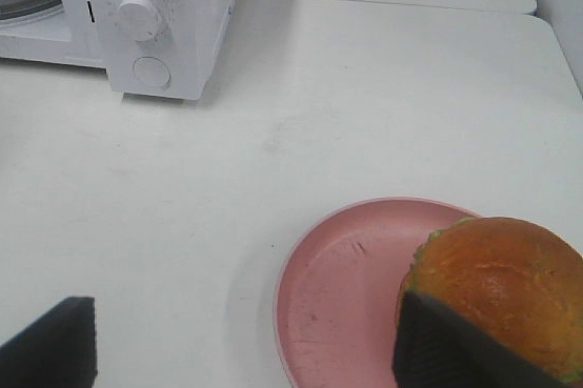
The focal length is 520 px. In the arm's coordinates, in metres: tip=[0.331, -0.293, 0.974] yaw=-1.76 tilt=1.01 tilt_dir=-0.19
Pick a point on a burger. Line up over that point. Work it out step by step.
Burger: pixel (509, 281)
Where the gripper would land: below the image
Error right in the image ≈ 0.144 m
Error up in the image ≈ 0.084 m
Image right, in the arm's axes = (cos(yaw), sin(yaw)) = (cos(-1.76), sin(-1.76)) = (-0.188, -0.982)
Image up, in the arm's axes = (-sin(yaw), cos(yaw)) = (0.982, -0.188)
Move = error right · image right + error up · image up = 0.144 · (-0.188, -0.982) + 0.084 · (0.982, -0.188) = (0.055, -0.157) m
Goal = tip + move = (0.331, -0.293) + (0.055, -0.157) = (0.386, -0.450) m
Distance to move = √(0.055² + (-0.157)²) = 0.166 m
Lined up already (within 0.02 m)? 0.166 ≥ 0.02, so no
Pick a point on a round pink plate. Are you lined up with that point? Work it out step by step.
Round pink plate: pixel (341, 323)
Where the gripper would land: below the image
Error right in the image ≈ 0.076 m
Error up in the image ≈ 0.105 m
Image right, in the arm's axes = (cos(yaw), sin(yaw)) = (cos(-1.76), sin(-1.76)) = (-0.188, -0.982)
Image up, in the arm's axes = (-sin(yaw), cos(yaw)) = (0.982, -0.188)
Move = error right · image right + error up · image up = 0.076 · (-0.188, -0.982) + 0.105 · (0.982, -0.188) = (0.089, -0.094) m
Goal = tip + move = (0.331, -0.293) + (0.089, -0.094) = (0.420, -0.387) m
Distance to move = √(0.089² + (-0.094)²) = 0.129 m
Lined up (within 0.02 m)? 0.129 ≥ 0.02, so no
